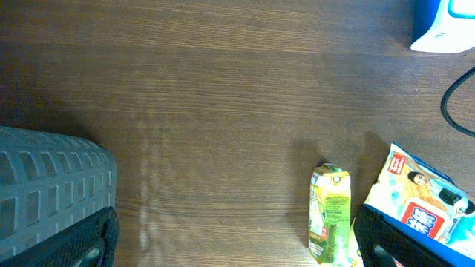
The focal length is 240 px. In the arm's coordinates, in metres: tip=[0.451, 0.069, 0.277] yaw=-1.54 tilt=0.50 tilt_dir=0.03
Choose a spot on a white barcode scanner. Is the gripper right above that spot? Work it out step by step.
White barcode scanner: pixel (444, 18)
Spot straight below the gripper: (238, 163)
Offset right in the image ≈ 0.282 m
Offset up in the image ≈ 0.206 m
Image right, in the arm's axes = (cos(yaw), sin(yaw)) = (cos(-1.54), sin(-1.54)) = (0.031, -1.000)
Image up, in the arm's axes = (-sin(yaw), cos(yaw)) = (1.000, 0.031)
Move = offset right × image right + offset up × image up = 0.282 × (0.031, -1.000) + 0.206 × (1.000, 0.031) = (0.215, -0.276) m
New position = tip + move = (0.451, 0.069) + (0.215, -0.276) = (0.666, -0.207) m
Distance to move = √(0.215² + (-0.276)²) = 0.350 m
Lined up (within 0.02 m)? 0.350 ≥ 0.02, so no
